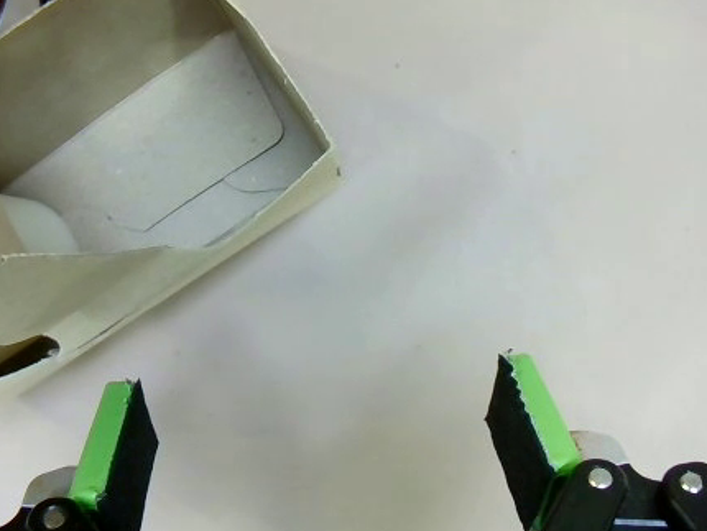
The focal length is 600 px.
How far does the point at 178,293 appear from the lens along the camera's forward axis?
0.795 feet

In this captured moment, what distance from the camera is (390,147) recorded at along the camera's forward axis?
0.240m

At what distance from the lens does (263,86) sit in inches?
9.52

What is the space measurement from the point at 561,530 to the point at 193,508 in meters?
0.200

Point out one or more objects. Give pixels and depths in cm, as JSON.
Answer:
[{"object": "carrier", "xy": [155, 160], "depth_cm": 24.3}, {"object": "table", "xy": [551, 79], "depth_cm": 23.8}]

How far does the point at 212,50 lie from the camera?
243 millimetres

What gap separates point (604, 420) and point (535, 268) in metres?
0.073

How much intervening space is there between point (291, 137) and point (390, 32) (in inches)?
2.46

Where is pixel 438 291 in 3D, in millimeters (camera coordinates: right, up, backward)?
(34, -11, -239)

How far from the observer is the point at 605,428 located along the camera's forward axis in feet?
0.773

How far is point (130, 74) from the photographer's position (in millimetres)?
226

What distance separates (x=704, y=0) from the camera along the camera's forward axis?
0.236 meters

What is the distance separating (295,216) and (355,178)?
0.029 m

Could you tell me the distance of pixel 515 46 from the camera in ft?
0.785

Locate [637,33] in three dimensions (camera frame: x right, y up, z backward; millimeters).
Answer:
(132, 103, -237)
